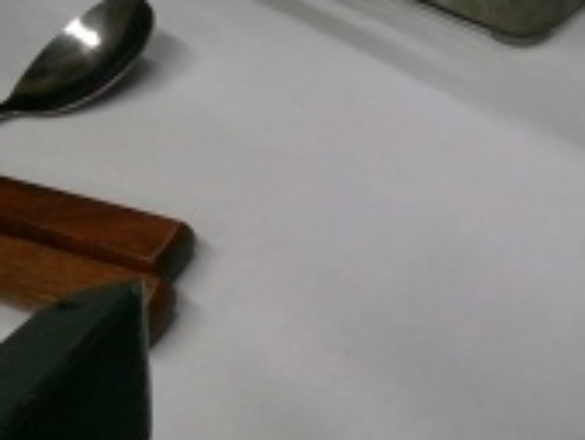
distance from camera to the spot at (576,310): 0.154 m
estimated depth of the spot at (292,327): 0.163 m
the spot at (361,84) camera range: 0.221 m
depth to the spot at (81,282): 0.169 m
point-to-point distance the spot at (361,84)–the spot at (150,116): 0.062 m
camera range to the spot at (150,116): 0.226 m
